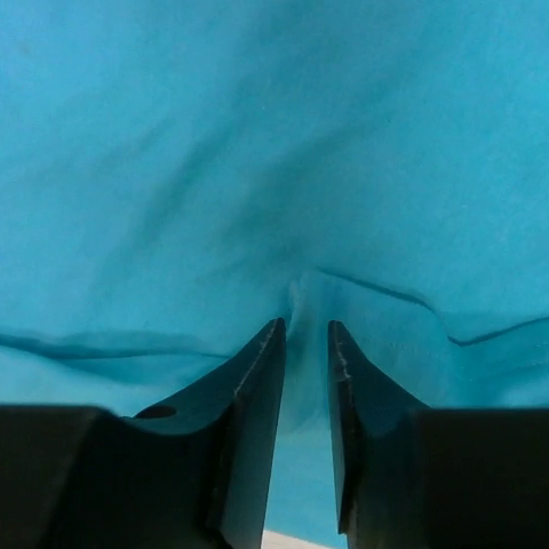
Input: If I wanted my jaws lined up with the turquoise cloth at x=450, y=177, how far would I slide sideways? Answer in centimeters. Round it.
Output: Right by 5 cm
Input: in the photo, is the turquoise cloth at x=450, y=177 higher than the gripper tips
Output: Yes
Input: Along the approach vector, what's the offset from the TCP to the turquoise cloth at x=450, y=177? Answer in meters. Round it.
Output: 0.04 m
